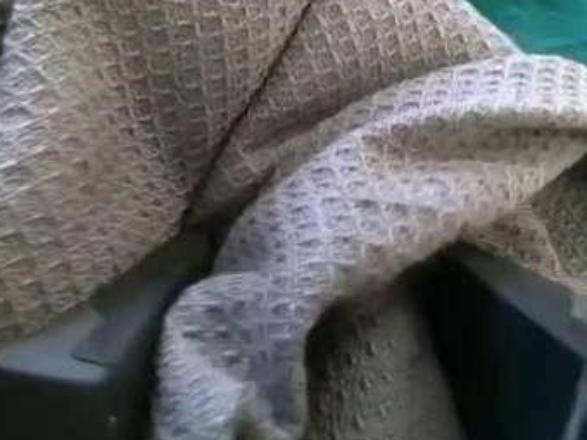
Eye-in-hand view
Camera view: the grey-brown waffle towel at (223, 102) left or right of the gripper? Left
